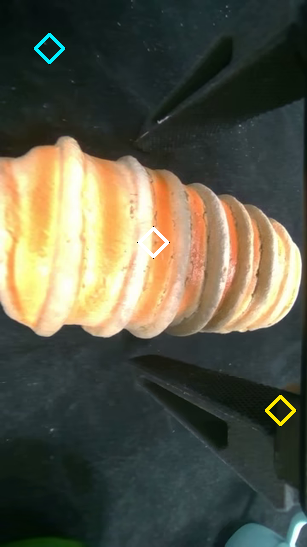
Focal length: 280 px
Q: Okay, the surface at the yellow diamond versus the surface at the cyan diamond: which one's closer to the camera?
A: The surface at the yellow diamond.
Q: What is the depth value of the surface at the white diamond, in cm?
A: 8.3 centimeters.
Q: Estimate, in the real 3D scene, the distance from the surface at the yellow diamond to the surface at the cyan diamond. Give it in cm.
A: 13.4 centimeters.
